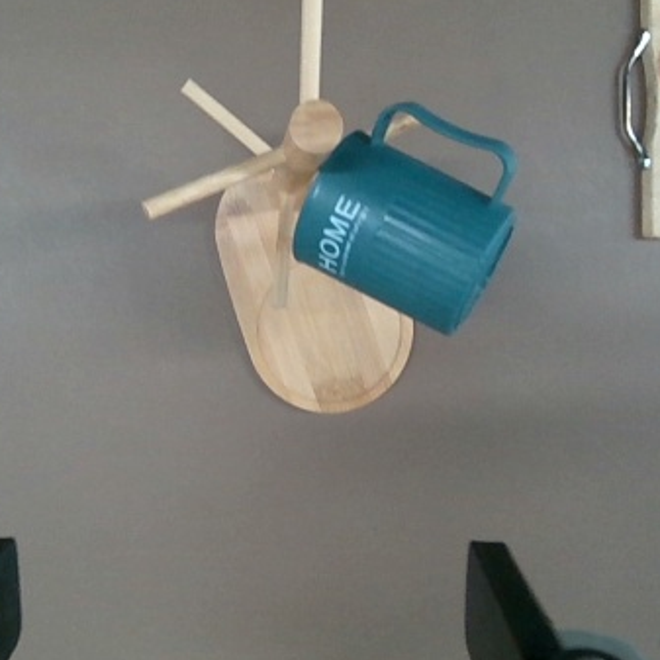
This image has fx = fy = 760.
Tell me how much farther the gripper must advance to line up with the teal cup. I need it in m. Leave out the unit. 0.226
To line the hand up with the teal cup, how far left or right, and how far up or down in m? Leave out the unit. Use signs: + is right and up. +0.062, +0.079
